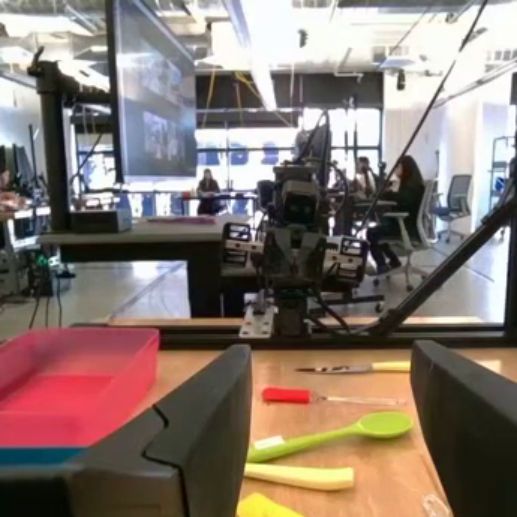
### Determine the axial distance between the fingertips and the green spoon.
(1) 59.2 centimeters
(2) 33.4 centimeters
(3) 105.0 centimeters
2

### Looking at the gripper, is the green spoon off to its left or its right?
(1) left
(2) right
2

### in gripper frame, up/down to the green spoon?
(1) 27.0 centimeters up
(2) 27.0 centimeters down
2

